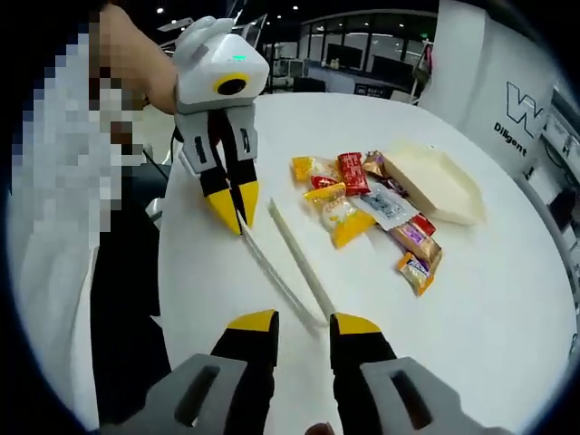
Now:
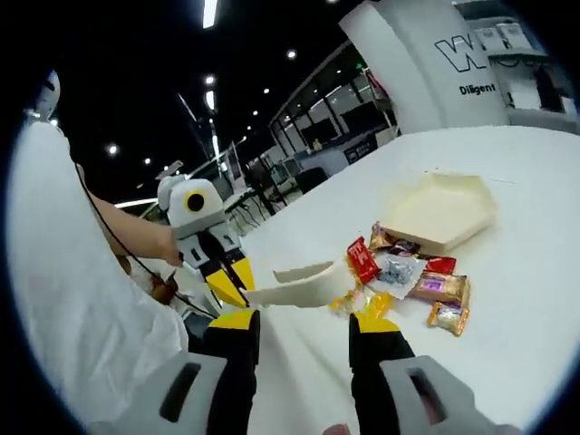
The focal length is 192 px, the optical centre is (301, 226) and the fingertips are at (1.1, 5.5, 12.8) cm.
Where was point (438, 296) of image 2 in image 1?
[413, 249]
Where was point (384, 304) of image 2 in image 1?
[365, 225]
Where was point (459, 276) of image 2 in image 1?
[436, 243]
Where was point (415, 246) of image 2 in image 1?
[404, 193]
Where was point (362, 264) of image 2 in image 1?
[354, 176]
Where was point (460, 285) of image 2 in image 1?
[435, 252]
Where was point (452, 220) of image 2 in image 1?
[442, 198]
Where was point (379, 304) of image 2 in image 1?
[359, 222]
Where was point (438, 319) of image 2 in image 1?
[408, 269]
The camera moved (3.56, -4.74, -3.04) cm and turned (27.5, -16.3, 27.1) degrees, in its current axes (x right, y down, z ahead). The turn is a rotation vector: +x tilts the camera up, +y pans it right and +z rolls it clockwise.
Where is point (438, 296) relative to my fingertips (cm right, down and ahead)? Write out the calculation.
Match in image 1: (413, 249)
Lens distortion: too large to triangulate
Depth ≈ 15.3 cm
Right of the camera ≈ 14.2 cm
Down from the camera ≈ 7.4 cm
Offset = (right, down, depth) - fingertips = (14.2, 7.4, 15.3) - (1.1, 5.5, 12.8) = (13.1, 1.9, 2.5) cm
Between the fingers? no
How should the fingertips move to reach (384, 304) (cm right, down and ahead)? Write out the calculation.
Match in image 1: (365, 225)
Lens distortion: too large to triangulate
Depth ≈ 18.6 cm
Right of the camera ≈ 9.2 cm
Down from the camera ≈ 8.6 cm
Offset = (right, down, depth) - fingertips = (9.2, 8.6, 18.6) - (1.1, 5.5, 12.8) = (8.1, 3.1, 5.8) cm
Between the fingers? no
